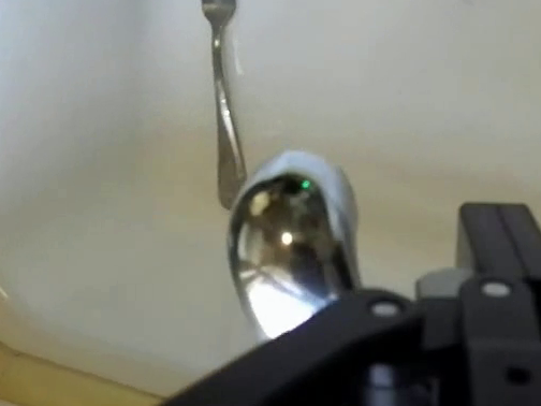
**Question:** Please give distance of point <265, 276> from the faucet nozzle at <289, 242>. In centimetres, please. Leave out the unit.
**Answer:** 0.9

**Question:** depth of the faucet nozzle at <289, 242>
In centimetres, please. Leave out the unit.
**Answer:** 16.5

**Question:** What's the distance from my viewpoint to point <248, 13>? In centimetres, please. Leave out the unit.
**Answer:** 57.0

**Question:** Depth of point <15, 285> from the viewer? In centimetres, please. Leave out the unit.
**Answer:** 52.3

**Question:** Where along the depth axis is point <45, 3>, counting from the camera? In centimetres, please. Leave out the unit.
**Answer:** 50.9

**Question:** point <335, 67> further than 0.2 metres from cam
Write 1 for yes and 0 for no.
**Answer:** 1

